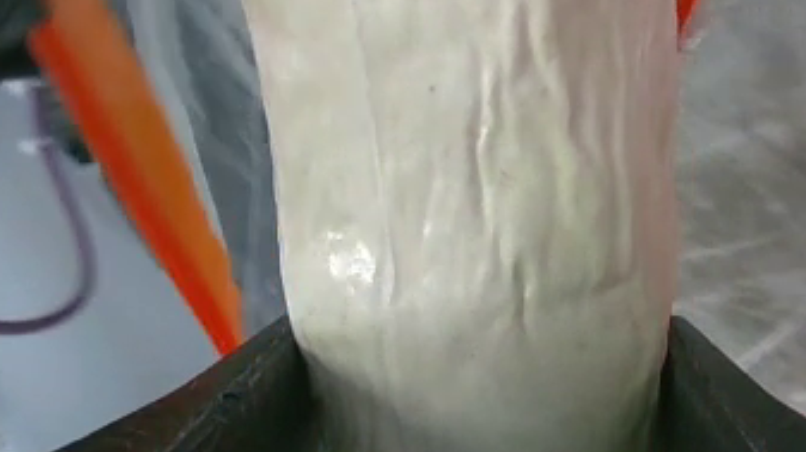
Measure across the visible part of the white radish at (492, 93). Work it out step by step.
Real size ≈ 4.9 cm
Edges: (268, 132), (678, 62)
Apparent size = sqrt((678 - 268)^2 + (132 - 62)^2) = 416 px
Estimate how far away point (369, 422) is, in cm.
11.5
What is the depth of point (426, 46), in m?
0.10
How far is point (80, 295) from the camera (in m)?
0.57
